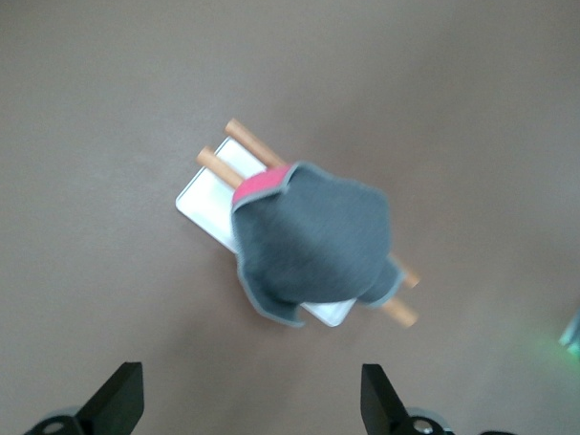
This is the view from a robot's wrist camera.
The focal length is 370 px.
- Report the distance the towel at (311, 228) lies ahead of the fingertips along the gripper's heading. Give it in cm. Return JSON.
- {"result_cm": 13.0}
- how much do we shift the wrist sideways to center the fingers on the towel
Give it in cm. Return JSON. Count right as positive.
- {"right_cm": 3.6}
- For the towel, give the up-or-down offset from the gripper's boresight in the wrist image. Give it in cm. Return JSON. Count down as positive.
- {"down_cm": -5.2}
